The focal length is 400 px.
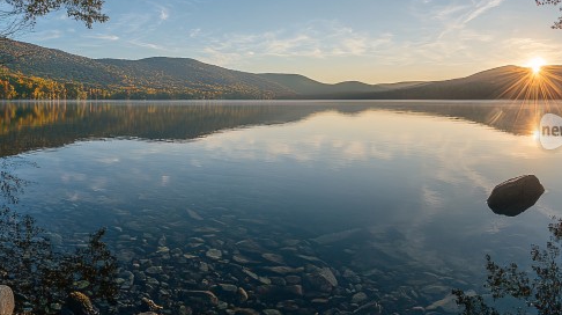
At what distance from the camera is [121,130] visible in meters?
73.9

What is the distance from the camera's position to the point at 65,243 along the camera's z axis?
54.5ft

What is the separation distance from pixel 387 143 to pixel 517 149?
15495 millimetres

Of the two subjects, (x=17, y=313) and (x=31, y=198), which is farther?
(x=31, y=198)

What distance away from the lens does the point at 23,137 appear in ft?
191

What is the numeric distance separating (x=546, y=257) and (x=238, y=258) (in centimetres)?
1130

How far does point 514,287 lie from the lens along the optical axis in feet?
39.4

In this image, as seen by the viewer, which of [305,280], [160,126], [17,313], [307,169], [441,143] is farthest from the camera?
[160,126]

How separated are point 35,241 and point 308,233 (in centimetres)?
1042

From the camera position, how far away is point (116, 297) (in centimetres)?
1224

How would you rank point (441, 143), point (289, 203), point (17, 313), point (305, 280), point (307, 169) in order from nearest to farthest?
1. point (17, 313)
2. point (305, 280)
3. point (289, 203)
4. point (307, 169)
5. point (441, 143)

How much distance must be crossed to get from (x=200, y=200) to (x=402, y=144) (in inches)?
1325

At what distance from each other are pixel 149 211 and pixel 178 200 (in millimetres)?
2348

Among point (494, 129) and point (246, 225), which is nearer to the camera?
point (246, 225)

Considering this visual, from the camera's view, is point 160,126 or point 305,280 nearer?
point 305,280

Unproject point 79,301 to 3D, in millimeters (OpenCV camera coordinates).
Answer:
(-5069, 3653, 11480)

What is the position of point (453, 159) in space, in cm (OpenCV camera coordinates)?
(1716, 16, 3812)

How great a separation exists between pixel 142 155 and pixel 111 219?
22.8m

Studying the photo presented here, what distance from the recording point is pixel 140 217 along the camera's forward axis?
815 inches

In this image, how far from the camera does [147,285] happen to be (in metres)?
13.0

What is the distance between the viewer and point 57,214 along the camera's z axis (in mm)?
20845

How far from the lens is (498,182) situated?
90.4 feet

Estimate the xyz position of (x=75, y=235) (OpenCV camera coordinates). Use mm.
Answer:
(-8056, 3055, 17744)
